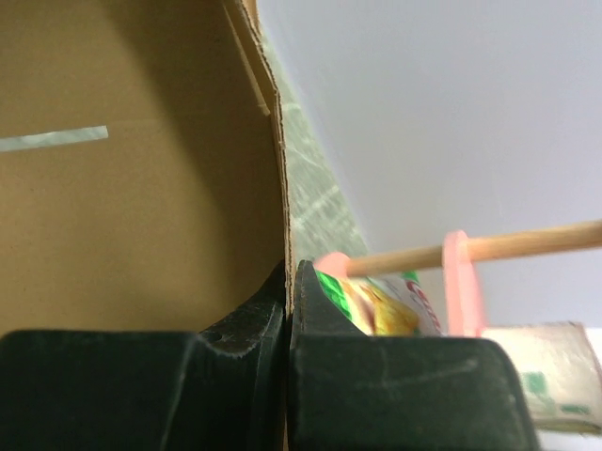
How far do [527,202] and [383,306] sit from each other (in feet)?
0.99

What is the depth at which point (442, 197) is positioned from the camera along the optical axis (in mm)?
597

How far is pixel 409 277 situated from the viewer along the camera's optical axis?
1.765 feet

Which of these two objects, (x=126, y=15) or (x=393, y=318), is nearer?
(x=126, y=15)

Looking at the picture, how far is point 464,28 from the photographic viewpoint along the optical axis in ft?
1.46

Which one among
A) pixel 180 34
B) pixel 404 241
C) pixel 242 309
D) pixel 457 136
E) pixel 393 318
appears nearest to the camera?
pixel 242 309

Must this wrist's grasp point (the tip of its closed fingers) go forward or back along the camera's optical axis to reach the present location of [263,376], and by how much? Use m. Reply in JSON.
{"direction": "back", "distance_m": 0.092}

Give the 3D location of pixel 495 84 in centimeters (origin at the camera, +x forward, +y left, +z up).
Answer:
(47.1, -24.1, 17.9)

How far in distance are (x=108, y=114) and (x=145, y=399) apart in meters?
0.16

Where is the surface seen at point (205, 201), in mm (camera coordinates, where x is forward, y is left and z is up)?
(162, 45, 10)

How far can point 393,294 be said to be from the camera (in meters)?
0.49

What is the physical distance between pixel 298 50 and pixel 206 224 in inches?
17.35

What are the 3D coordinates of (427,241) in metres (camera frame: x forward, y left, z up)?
(0.660, -0.213, -0.031)

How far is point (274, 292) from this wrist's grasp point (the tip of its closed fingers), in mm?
44

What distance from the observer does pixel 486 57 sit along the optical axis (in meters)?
0.46

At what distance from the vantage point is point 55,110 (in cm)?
15.5

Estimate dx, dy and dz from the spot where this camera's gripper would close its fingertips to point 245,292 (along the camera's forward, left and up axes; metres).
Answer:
(0.008, 0.021, -0.011)

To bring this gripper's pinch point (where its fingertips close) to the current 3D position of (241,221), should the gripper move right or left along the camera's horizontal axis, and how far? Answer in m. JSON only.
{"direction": "left", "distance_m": 0.023}

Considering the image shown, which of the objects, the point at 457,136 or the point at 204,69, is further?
the point at 457,136

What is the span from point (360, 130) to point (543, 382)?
399 mm

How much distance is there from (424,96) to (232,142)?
429 mm

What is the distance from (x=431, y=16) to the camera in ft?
1.47

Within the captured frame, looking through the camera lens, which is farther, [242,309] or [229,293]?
[229,293]

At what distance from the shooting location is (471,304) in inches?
15.58

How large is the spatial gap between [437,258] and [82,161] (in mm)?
405

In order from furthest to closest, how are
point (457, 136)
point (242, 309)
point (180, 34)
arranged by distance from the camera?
1. point (457, 136)
2. point (180, 34)
3. point (242, 309)

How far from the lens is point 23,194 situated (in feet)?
0.49
